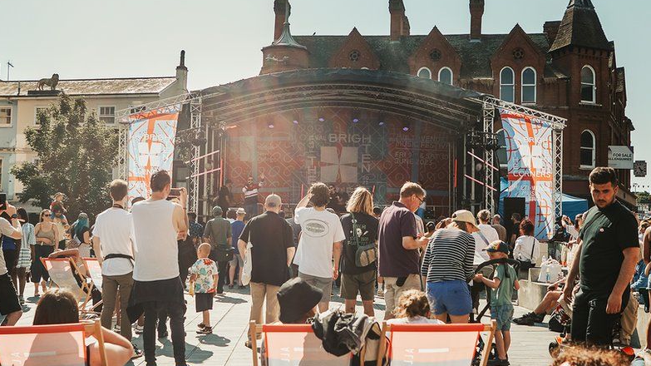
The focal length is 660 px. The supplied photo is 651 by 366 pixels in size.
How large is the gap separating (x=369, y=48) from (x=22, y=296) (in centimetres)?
2606

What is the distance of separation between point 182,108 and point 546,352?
14495 mm

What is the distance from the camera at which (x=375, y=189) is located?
2471cm

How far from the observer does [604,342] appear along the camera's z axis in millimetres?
4689

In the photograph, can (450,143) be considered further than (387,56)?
No

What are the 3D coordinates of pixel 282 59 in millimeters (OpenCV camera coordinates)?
(-2061, -5901, 31677)

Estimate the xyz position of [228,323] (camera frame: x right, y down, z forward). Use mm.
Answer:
(-1374, 1981, 9446)

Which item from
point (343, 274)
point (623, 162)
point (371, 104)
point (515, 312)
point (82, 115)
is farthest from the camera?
point (82, 115)

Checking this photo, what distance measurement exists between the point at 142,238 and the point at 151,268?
0.90 feet

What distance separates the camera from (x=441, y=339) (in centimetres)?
383

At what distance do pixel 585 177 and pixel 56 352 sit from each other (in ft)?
106

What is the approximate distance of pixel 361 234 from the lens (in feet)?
24.9

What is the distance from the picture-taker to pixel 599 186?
4.86 m

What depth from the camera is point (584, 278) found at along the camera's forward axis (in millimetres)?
4909

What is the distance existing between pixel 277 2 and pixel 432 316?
3402 cm

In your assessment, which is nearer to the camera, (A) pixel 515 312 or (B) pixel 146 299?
(B) pixel 146 299

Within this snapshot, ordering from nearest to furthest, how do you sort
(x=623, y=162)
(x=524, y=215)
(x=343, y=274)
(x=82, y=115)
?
(x=343, y=274)
(x=524, y=215)
(x=623, y=162)
(x=82, y=115)

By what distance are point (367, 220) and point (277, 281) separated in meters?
1.26

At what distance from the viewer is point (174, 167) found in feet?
67.9

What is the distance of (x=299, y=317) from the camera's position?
4357 mm

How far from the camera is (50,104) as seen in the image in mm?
43006

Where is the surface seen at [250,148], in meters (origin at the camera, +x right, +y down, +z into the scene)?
(-2.81, -1.30, 25.00)

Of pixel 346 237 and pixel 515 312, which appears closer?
pixel 346 237
